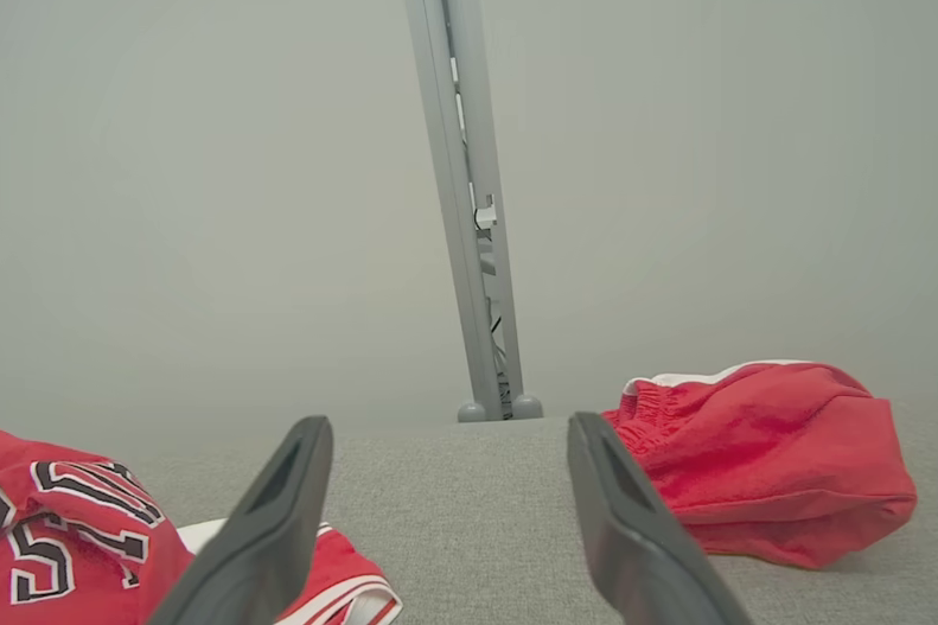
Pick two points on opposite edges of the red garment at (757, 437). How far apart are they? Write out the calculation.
Real span ≈ 10.2 cm
Edge pixels: (748, 365), (774, 561)
Span in the image = √((774 - 748)² + (561 - 365)²) = 198 px
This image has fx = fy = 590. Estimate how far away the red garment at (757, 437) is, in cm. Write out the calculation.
Depth = focal length · real span / span in the image = 590 · 10.2 / 198 = 30.4 cm
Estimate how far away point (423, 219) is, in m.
0.673
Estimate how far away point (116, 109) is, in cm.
67.0
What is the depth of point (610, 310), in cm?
68.9
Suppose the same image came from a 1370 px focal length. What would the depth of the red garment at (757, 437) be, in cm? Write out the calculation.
Depth = focal length · real span / span in the image = 1370 · 10.2 / 198 = 70.6 cm
